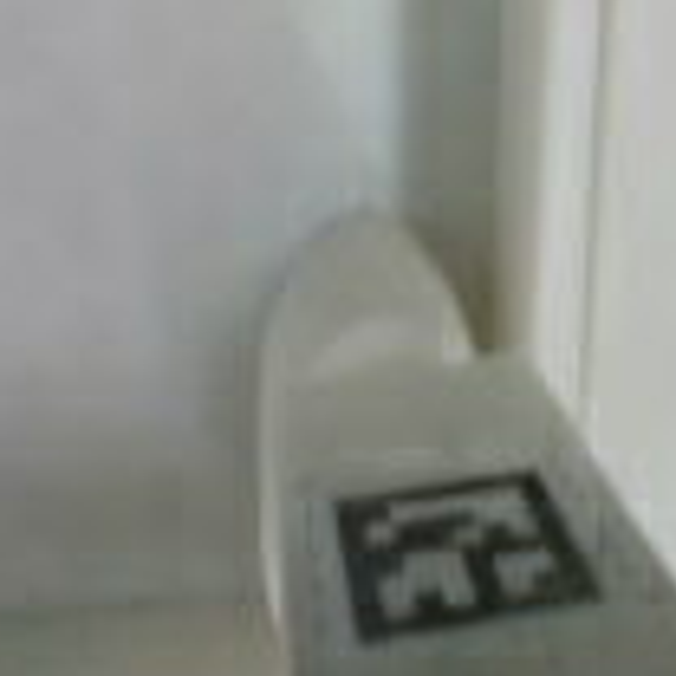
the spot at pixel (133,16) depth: 148 mm
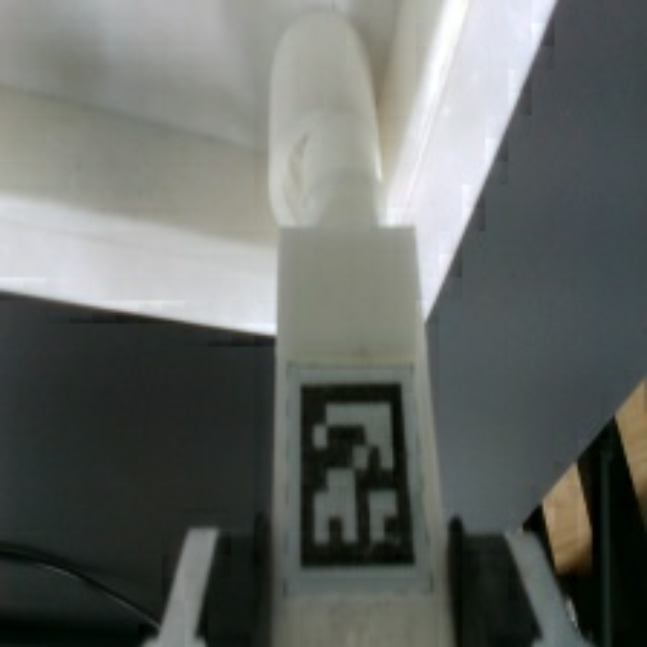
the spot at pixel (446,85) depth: 119 mm
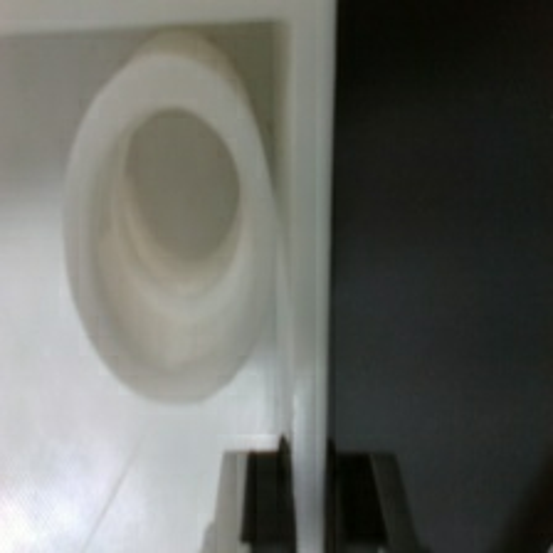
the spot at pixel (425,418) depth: 118 mm
